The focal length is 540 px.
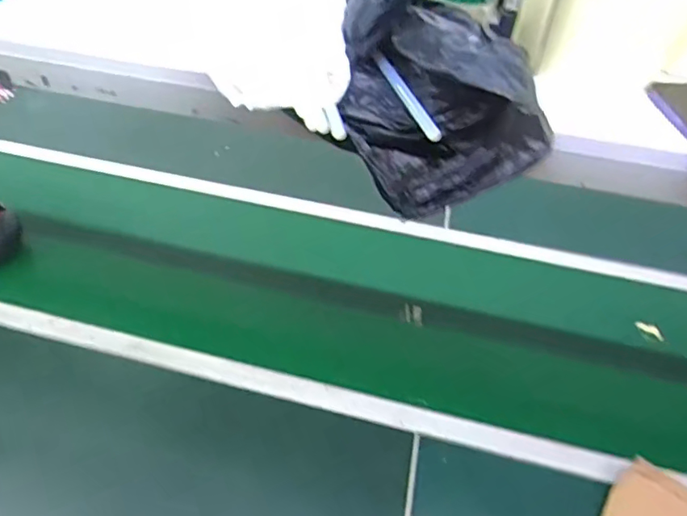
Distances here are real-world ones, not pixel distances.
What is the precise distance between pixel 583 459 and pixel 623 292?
21.45 inches

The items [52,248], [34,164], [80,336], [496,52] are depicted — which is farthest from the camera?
[34,164]

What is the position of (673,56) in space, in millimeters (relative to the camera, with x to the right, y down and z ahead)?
(355, -218, 600)

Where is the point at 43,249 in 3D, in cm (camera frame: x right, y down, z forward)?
(-62.4, -1.8, 109.3)

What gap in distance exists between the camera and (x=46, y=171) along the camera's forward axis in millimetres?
1206

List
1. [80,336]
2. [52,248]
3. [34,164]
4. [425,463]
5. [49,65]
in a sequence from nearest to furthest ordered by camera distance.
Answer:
[49,65], [425,463], [80,336], [52,248], [34,164]

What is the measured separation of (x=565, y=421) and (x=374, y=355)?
75.5cm

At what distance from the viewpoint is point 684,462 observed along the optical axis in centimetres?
142.3

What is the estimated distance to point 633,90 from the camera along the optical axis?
60.3 cm

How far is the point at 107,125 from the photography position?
1.34 metres

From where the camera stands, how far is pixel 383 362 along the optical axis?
116.5 centimetres

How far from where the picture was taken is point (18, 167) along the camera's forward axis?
48.01 inches

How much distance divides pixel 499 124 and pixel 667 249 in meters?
0.99

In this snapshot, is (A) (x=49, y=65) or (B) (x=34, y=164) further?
(B) (x=34, y=164)

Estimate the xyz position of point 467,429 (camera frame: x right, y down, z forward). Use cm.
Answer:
(18.2, 25.2, 82.9)

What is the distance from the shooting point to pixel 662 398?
132.7 centimetres

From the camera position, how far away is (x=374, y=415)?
844 mm

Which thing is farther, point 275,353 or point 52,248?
point 275,353

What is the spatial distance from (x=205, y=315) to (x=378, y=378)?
41.8 cm

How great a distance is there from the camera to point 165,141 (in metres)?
1.32

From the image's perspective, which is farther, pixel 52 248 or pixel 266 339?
pixel 266 339

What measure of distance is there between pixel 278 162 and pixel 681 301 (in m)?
0.90

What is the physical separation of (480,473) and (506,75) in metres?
0.55
